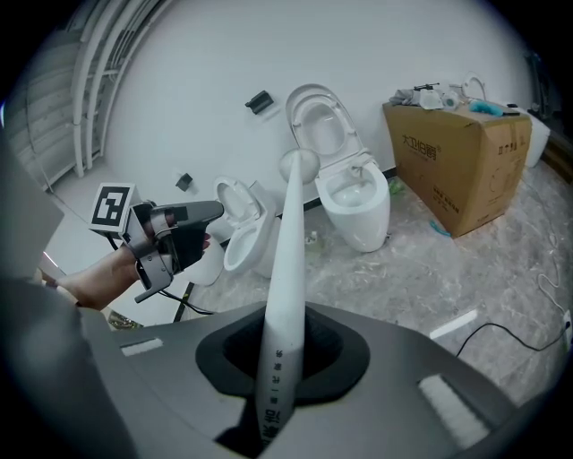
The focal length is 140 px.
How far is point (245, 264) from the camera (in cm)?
85.1
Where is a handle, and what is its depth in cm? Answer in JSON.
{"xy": [285, 270], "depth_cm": 10.1}
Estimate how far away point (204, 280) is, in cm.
146.3
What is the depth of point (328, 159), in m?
0.803
